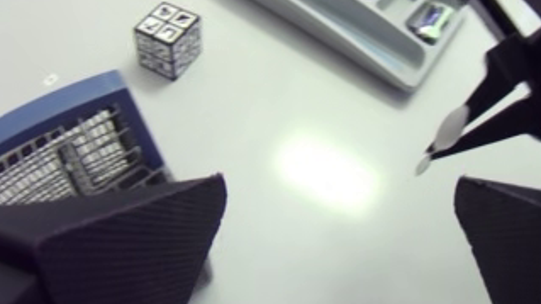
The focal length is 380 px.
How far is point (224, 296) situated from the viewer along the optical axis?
1.106 feet

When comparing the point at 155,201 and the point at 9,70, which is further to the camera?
the point at 9,70

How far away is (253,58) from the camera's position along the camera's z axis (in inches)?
19.24

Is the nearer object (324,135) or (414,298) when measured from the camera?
(414,298)

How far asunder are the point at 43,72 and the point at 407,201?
48.1cm

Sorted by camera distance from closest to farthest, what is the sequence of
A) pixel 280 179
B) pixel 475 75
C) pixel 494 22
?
pixel 494 22 < pixel 280 179 < pixel 475 75

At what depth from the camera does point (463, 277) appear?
0.356 meters

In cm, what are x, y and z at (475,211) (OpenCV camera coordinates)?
(5.4, 1.8, 9.3)

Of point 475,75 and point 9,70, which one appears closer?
point 9,70

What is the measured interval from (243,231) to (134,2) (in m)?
0.378

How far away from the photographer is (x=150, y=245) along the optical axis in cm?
7.6

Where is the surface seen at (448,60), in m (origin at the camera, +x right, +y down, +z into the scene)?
(0.269, -0.136, 0.527)

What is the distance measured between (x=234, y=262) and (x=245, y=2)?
0.378 metres

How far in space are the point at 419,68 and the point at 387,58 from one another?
0.162ft

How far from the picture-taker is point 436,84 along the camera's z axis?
49.7cm

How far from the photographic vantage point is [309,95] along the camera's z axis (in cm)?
46.5

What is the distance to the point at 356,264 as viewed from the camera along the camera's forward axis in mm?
362

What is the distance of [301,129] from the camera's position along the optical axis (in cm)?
43.8

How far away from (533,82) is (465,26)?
45.7 centimetres

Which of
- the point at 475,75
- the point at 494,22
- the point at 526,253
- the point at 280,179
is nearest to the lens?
the point at 526,253

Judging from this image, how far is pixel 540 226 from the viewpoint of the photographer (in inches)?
2.38

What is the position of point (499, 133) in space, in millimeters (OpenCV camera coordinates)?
(142, -8, 210)

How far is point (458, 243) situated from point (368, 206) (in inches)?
4.34
